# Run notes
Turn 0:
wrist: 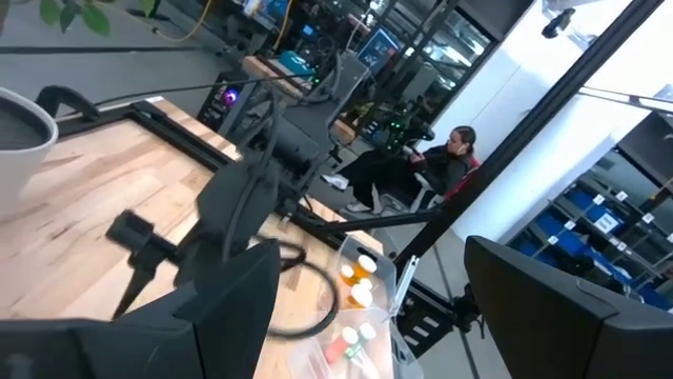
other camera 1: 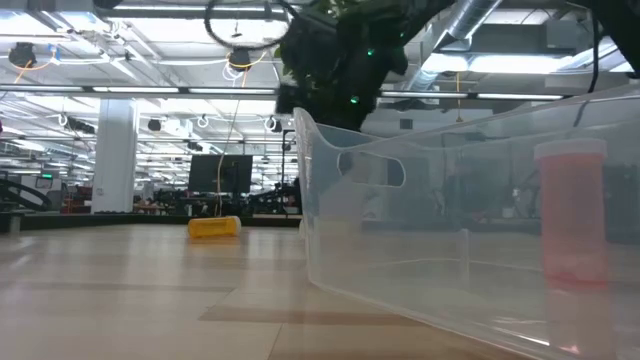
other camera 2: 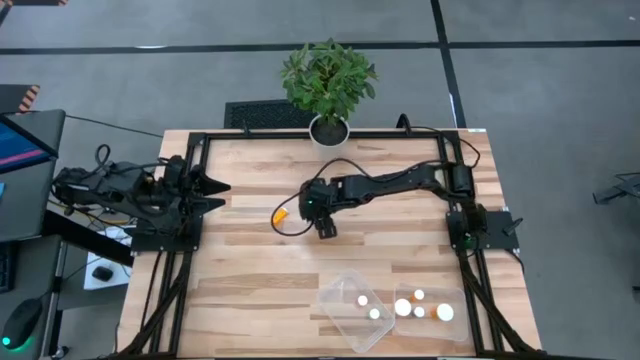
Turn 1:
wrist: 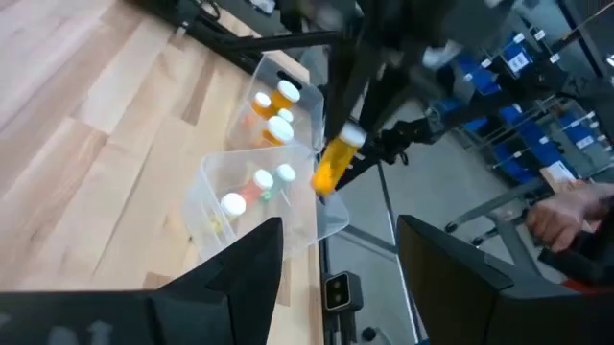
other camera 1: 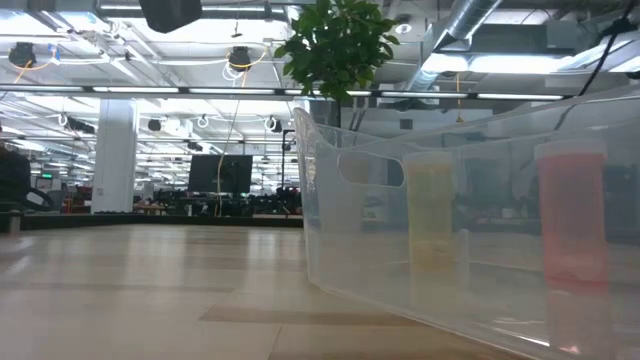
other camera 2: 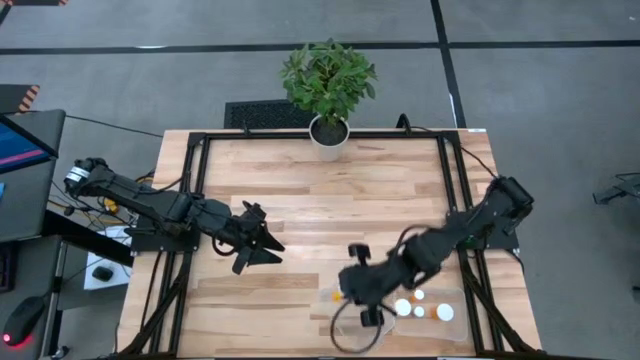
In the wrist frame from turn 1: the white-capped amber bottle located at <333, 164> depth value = 0.27 metres
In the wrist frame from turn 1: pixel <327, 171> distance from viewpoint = 0.27 metres
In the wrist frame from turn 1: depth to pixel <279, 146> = 0.47 metres
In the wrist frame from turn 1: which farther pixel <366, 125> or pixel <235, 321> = pixel <366, 125>
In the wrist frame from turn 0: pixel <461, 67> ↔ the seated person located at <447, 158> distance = 2.63 metres
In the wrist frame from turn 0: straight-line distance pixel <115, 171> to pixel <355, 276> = 0.51 metres
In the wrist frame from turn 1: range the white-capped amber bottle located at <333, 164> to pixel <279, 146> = 0.22 metres
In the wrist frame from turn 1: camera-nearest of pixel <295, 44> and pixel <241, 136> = pixel <241, 136>
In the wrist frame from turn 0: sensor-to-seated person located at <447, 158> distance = 2.64 metres
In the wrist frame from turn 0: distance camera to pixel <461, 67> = 4.66 metres
